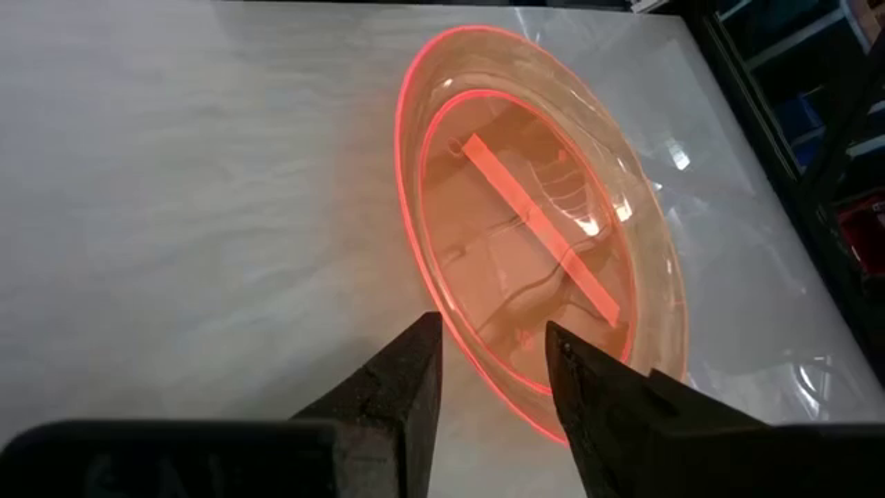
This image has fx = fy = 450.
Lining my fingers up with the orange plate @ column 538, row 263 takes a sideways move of 0.025 m right.
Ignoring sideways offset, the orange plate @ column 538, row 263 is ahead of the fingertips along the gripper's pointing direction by 0.062 m.
